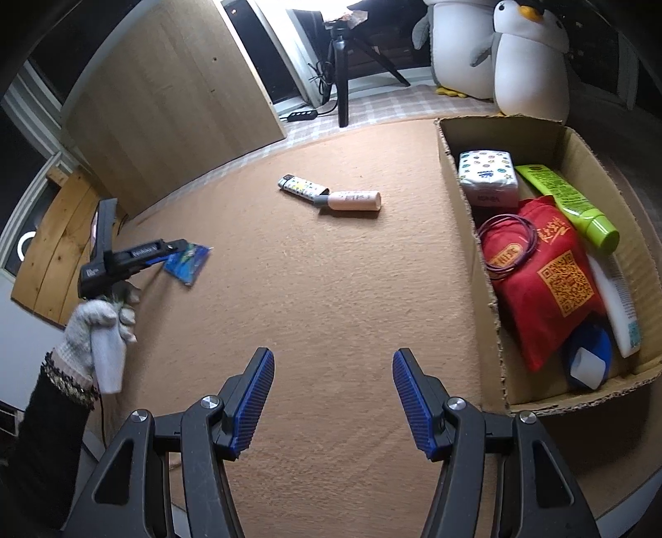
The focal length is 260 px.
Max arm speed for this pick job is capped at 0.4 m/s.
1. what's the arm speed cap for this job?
0.4 m/s
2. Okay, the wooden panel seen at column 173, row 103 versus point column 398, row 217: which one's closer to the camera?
point column 398, row 217
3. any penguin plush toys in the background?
Yes, at the top right.
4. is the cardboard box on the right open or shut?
The cardboard box is open at the top.
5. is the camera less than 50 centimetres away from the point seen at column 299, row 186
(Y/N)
Y
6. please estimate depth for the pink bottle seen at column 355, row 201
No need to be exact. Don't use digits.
twenty-five centimetres
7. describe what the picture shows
Two black gripper jaws with blue pads face a brown work surface holding a few small items, with a box of assorted goods on the right, a gloved hand holding another gripper on the left, and penguin plushies behind.
